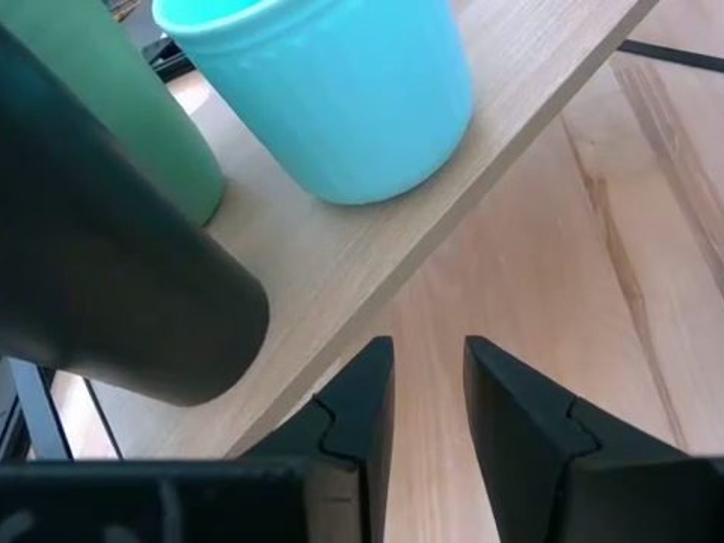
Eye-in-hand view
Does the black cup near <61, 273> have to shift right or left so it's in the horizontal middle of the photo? right
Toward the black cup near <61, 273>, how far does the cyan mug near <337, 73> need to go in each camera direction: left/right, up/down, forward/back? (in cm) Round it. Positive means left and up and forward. (+7, -6, -1)
